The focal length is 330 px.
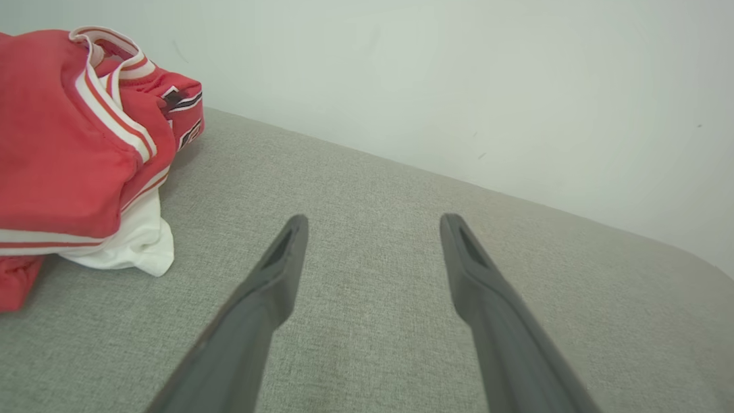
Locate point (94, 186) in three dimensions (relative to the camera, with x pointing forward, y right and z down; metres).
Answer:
(0.180, -0.155, -0.012)

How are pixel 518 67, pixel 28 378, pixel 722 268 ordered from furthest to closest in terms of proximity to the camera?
pixel 722 268
pixel 518 67
pixel 28 378

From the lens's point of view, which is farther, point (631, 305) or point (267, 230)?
point (631, 305)

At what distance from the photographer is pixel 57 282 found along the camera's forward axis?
0.604 ft

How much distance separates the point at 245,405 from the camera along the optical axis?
0.206 ft

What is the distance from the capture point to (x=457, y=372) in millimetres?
209

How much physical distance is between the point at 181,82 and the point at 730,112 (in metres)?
0.928

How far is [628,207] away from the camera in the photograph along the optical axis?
2.303ft

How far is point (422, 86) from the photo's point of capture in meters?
0.590

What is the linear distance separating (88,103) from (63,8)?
1.789 feet

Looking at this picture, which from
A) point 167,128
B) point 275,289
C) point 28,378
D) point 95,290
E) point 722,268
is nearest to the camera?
point 275,289

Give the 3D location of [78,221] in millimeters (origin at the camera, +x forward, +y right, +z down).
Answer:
(168, -154, 8)

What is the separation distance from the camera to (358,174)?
15.44 inches

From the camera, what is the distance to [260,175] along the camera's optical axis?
0.327m

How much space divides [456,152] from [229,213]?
1.627 feet

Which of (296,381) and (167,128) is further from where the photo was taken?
(167,128)

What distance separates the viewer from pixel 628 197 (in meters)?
0.690

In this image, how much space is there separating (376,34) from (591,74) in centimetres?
39.0

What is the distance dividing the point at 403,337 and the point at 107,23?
27.73 inches

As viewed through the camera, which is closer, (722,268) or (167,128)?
(167,128)

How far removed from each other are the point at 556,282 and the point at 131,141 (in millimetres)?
377

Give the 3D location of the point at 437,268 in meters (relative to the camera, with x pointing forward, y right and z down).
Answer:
(0.281, 0.062, 0.054)

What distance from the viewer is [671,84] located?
571mm
